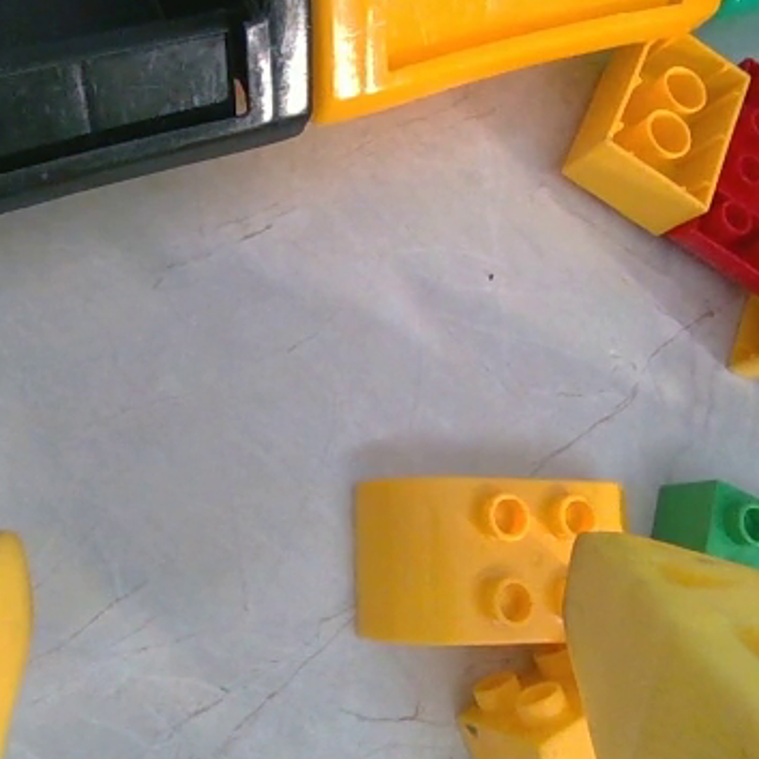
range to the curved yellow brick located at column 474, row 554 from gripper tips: 8.4 centimeters.
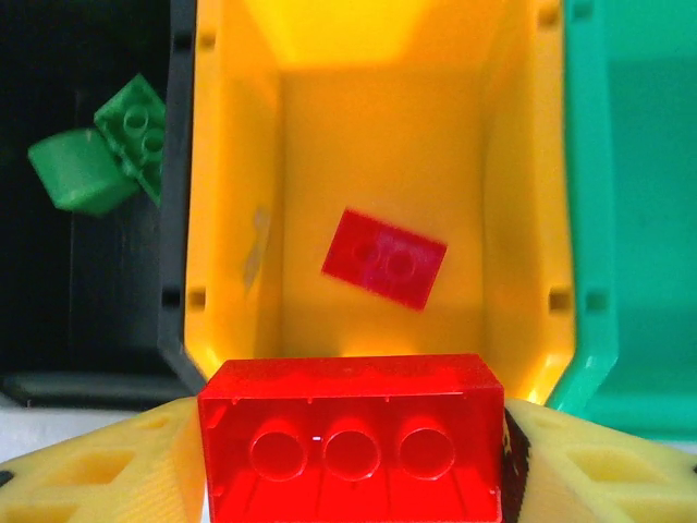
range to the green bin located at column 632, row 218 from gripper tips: 17.7 centimeters.
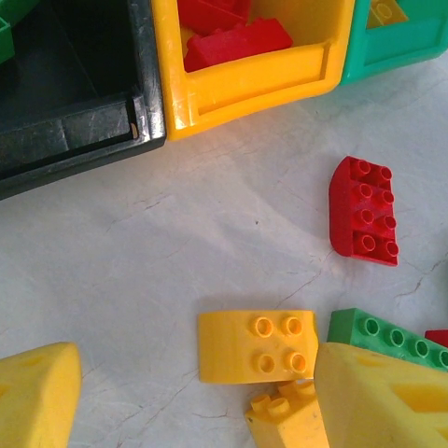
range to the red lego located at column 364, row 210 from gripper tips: 15.7 centimeters.
